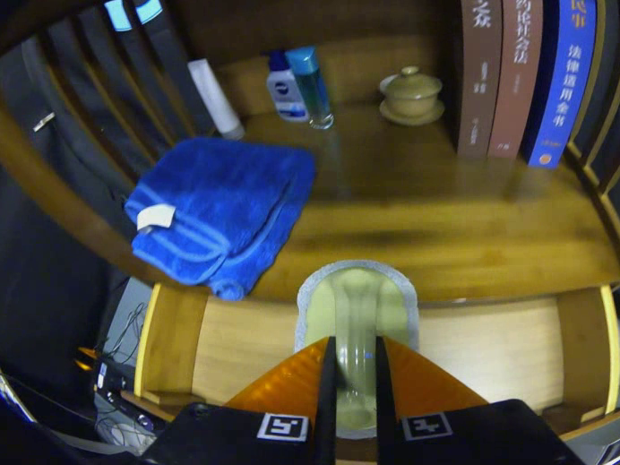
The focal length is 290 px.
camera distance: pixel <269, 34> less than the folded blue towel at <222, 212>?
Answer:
no
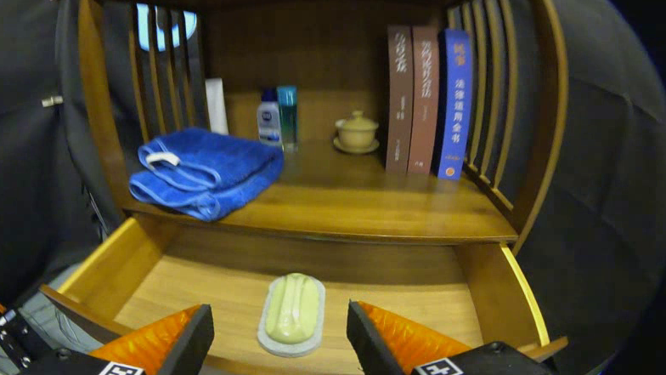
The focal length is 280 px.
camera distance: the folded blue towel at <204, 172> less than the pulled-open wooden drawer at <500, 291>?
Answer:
no
